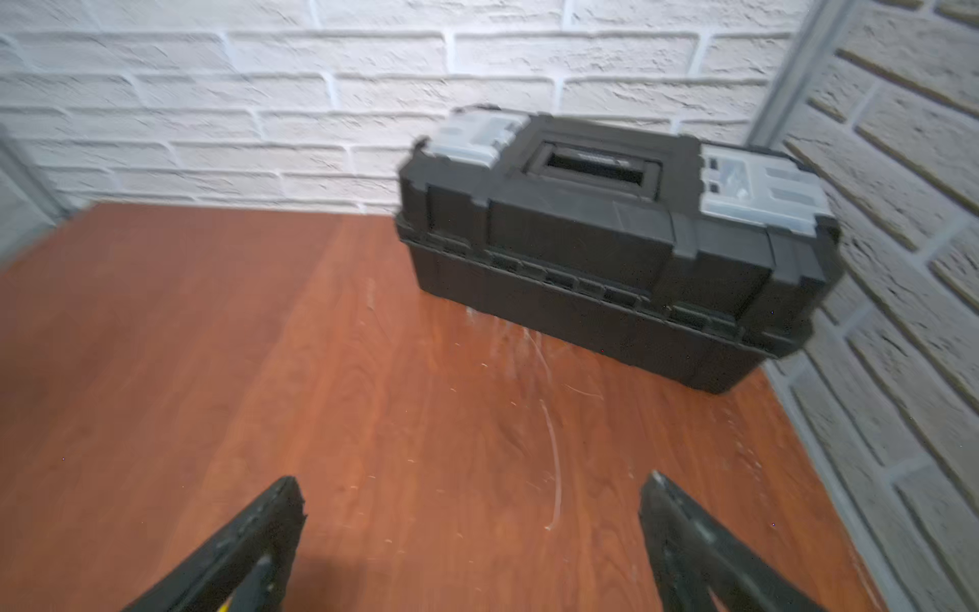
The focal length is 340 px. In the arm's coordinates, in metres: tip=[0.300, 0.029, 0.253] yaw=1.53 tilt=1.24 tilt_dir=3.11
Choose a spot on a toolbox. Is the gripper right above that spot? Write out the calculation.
Toolbox: at (609, 248)
Spot straight below the gripper: (481, 601)
Error right in the image ≈ 0.116 m
Error up in the image ≈ 0.215 m
Image right, in the arm's axes = (cos(yaw), sin(yaw)) = (cos(1.53), sin(1.53)) = (0.041, 0.999)
Image up, in the arm's axes = (-sin(yaw), cos(yaw)) = (-0.999, 0.041)
Move = error right * image right + error up * image up = 0.116 * (0.041, 0.999) + 0.215 * (-0.999, 0.041) = (-0.210, 0.125) m
New position = tip + move = (0.300, 0.029) + (-0.210, 0.125) = (0.090, 0.154) m
Distance to move = sqrt((-0.210)^2 + 0.125^2) = 0.244 m
Lined up (within 0.02 m)? 0.244 >= 0.02, so no
